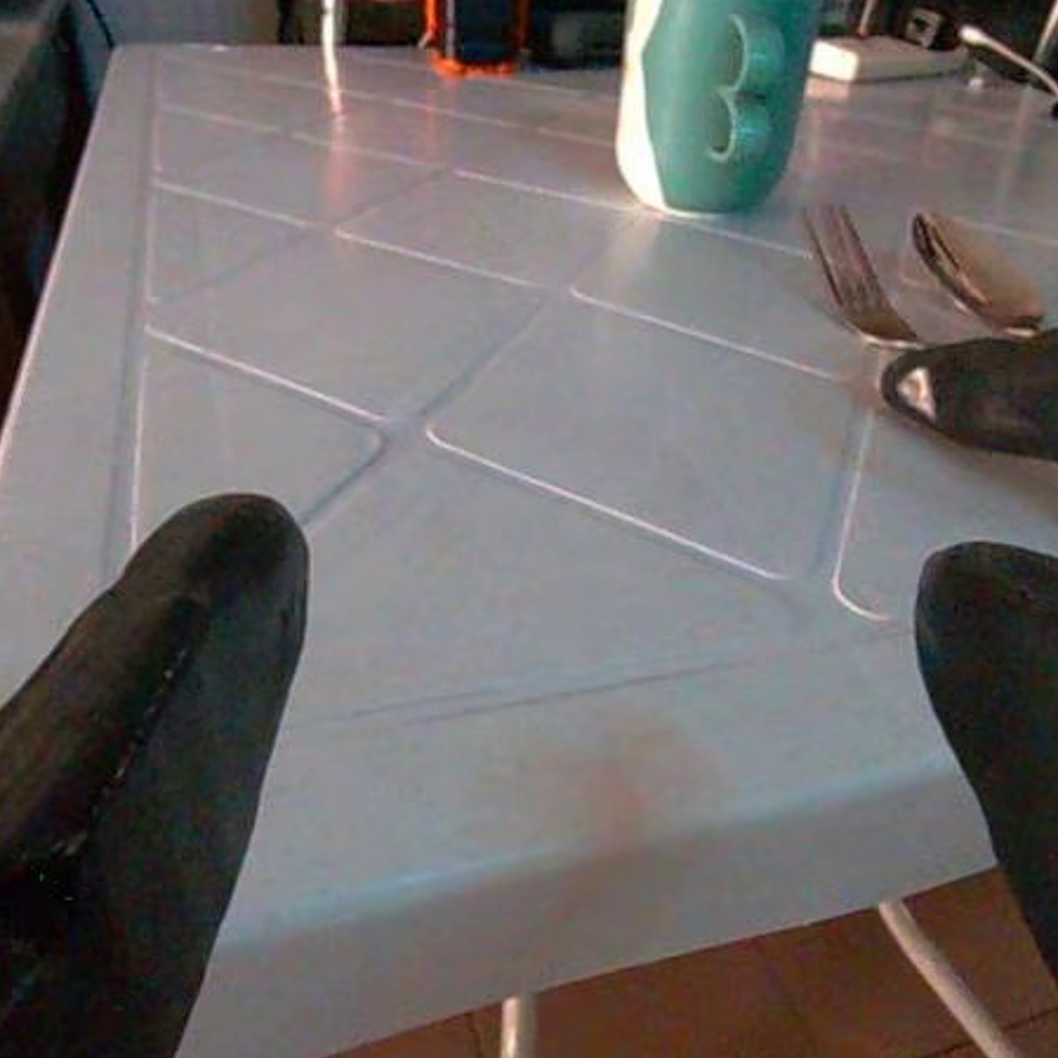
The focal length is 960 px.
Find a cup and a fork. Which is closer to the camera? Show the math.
Cup: at (719, 38), depth ≈ 36.4 cm
Fork: at (861, 302), depth ≈ 32.6 cm
Depths: 32.6 < 36.4
Closer: fork
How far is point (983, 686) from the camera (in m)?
0.088
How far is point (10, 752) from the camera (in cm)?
6.3
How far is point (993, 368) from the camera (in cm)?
23.2
